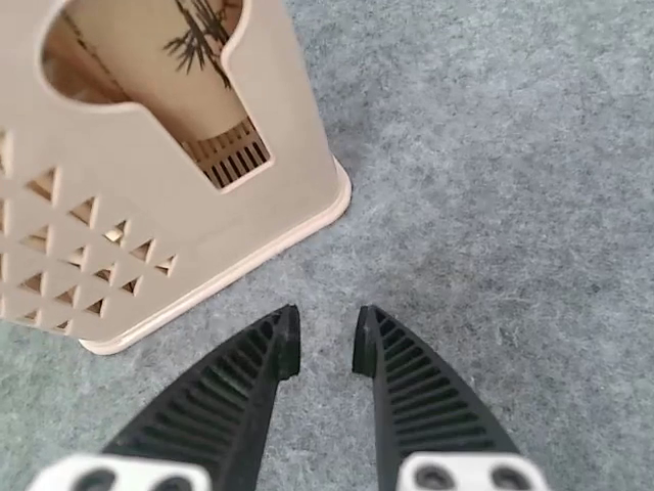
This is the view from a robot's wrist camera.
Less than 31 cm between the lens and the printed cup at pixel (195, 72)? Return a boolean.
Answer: true
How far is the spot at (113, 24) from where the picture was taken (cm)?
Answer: about 10.6 cm
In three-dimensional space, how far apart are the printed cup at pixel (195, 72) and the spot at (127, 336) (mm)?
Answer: about 130 mm
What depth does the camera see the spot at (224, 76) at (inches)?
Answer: about 5.2 in
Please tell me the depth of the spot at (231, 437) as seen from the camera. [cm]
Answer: about 8.4 cm
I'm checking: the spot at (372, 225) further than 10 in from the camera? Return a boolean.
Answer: false
